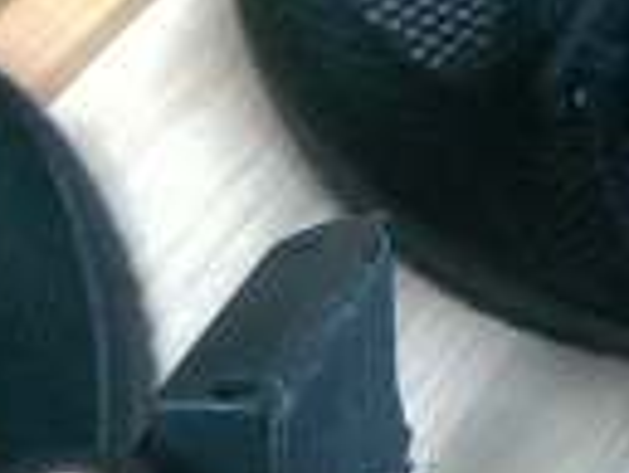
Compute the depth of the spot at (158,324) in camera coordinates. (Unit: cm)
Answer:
25.3 centimetres
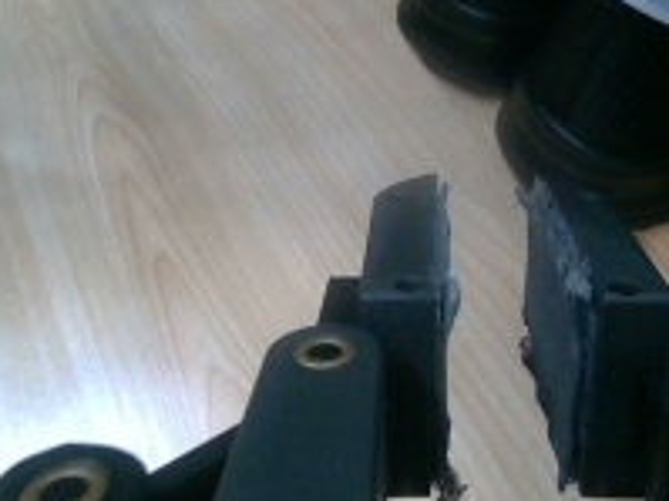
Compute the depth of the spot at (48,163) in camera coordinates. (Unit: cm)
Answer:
35.4 centimetres
